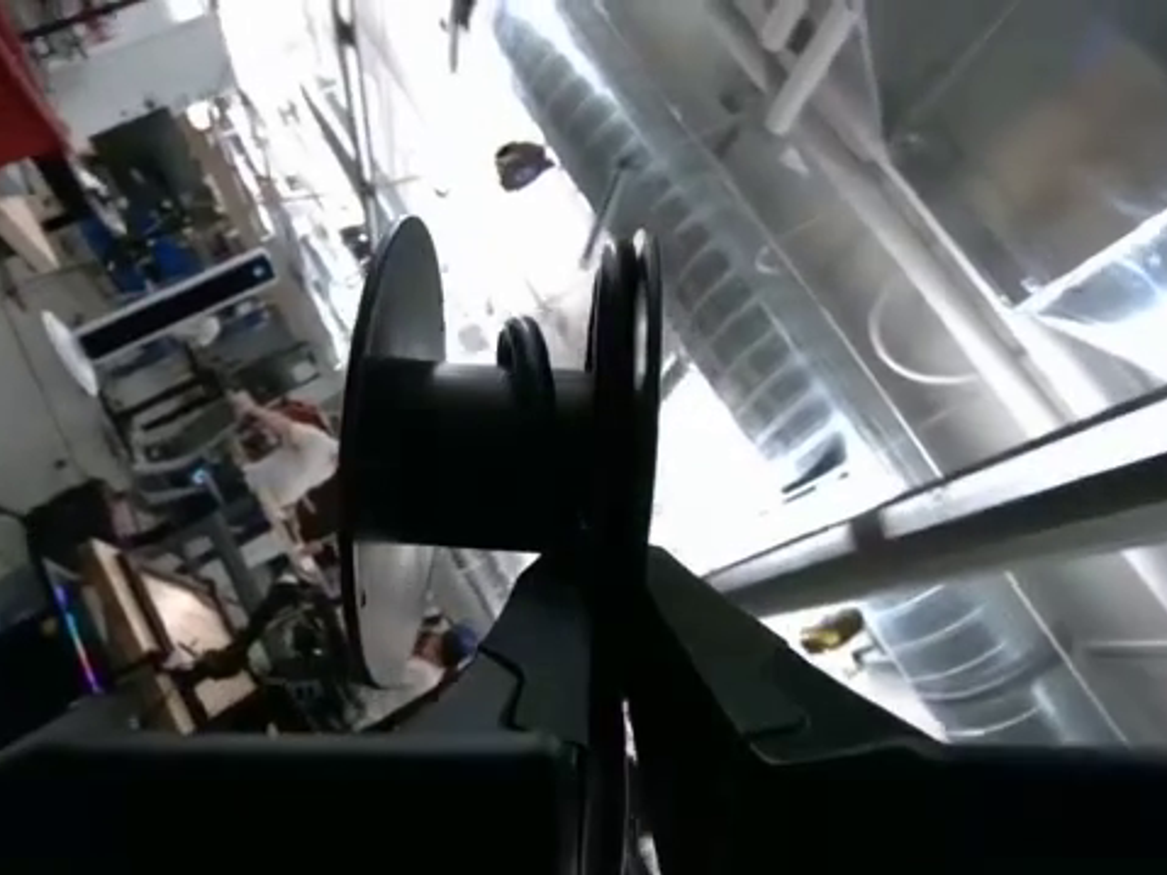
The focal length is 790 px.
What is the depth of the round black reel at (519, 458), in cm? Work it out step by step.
Real size ≈ 4.2 cm
Opposite edges: (342, 447), (654, 467)
Apparent size = sqrt((654 - 342)^2 + (467 - 447)^2) = 313 px
Distance from the camera = focal length * real size / apparent size = 790 * 4.2 / 313 = 10.6 cm
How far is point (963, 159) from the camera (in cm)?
156.3
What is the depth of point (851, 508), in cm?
275.9
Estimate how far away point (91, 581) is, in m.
2.126
